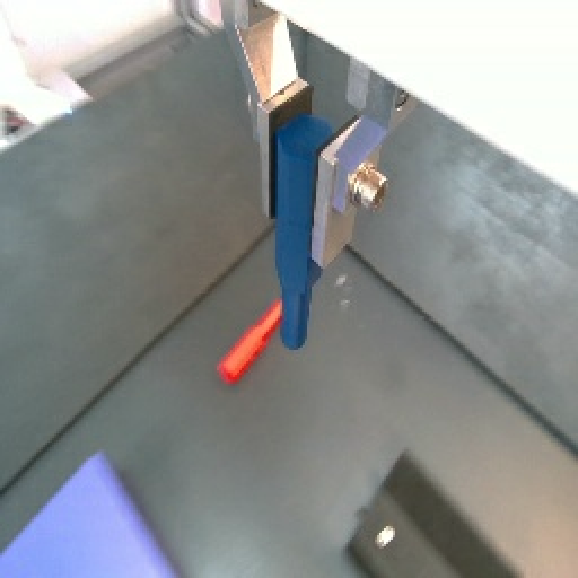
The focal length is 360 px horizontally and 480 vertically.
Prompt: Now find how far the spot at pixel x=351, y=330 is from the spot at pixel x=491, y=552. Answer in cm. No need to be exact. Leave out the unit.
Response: 22

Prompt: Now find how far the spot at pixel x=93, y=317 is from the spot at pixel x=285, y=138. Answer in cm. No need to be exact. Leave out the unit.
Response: 34

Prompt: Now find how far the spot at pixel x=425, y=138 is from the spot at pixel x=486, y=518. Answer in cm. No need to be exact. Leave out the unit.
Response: 33

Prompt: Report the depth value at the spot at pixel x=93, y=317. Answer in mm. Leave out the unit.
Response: 387

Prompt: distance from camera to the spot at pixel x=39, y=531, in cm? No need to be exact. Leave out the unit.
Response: 29

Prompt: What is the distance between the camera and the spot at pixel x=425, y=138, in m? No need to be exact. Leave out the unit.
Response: 0.44

